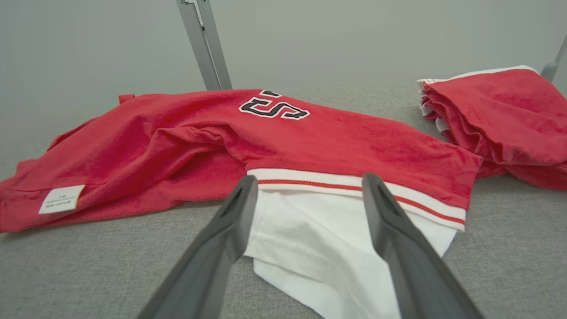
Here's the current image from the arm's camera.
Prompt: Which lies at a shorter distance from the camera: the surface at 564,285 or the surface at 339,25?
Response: surface at 564,285

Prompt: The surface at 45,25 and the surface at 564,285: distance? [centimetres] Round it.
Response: 103

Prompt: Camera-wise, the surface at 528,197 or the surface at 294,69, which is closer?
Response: surface at 528,197

